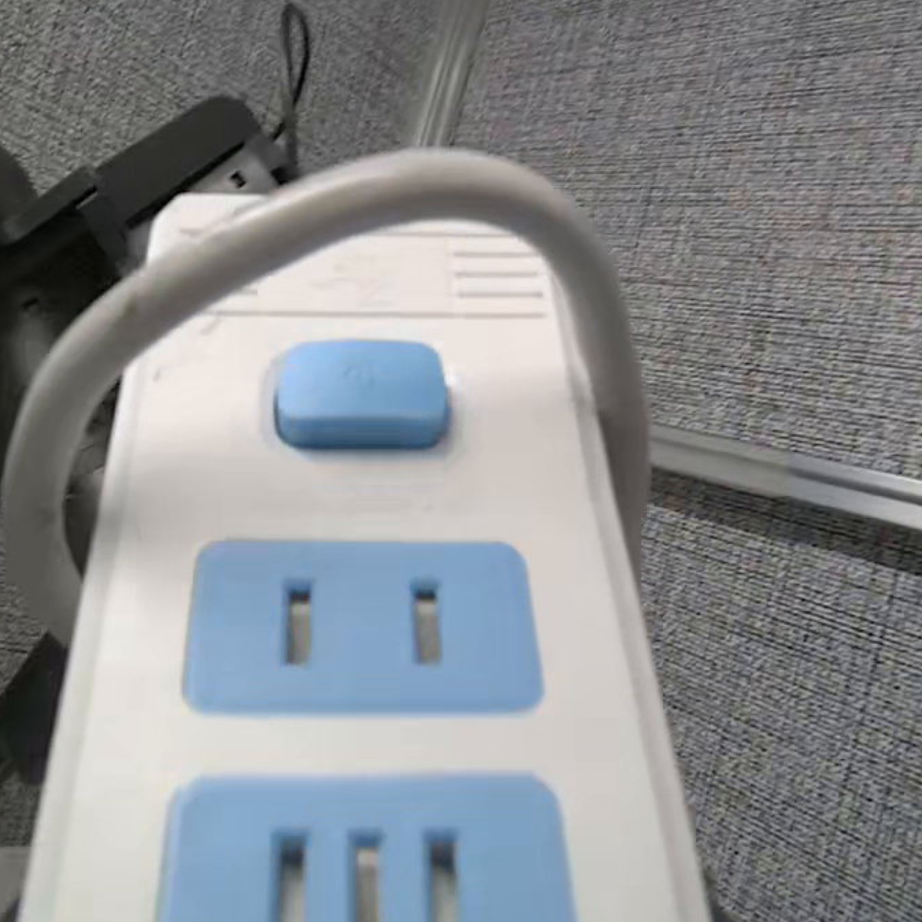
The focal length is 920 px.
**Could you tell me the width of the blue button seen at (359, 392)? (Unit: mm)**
13 mm

